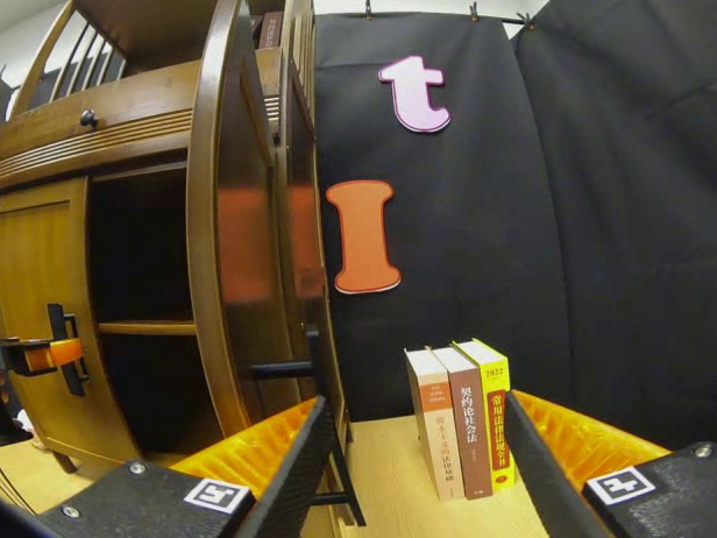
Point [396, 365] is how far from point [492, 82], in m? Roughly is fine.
about 1.03 metres
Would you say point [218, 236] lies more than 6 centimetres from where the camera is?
yes
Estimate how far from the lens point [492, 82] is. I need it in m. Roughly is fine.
about 1.00 metres
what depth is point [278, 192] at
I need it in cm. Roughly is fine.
about 42 centimetres
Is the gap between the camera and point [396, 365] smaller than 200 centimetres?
yes
